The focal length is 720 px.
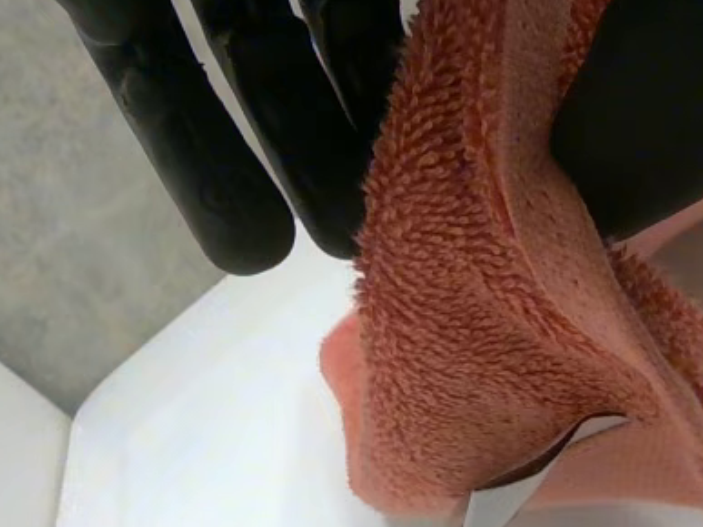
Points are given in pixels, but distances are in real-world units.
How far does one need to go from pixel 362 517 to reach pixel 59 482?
0.37m

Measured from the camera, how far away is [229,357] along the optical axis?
0.57 metres

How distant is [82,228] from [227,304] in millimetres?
154

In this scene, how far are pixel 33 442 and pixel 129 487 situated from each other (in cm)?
15.5

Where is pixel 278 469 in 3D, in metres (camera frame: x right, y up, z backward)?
(-0.040, -0.115, -0.405)

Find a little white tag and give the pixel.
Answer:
[493,522]

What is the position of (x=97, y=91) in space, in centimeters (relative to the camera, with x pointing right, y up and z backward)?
(-22.2, 15.2, -65.5)

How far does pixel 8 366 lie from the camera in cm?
70.4

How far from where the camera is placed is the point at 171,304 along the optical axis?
728 millimetres

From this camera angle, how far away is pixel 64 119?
25.80 inches

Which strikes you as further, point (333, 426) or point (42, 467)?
point (42, 467)

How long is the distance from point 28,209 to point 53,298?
0.284 feet

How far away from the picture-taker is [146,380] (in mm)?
650

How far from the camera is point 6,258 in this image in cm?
67.8

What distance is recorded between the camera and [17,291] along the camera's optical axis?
68.9 centimetres

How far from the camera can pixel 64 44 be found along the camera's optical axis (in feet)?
2.09

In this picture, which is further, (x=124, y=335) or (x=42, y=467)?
(x=124, y=335)
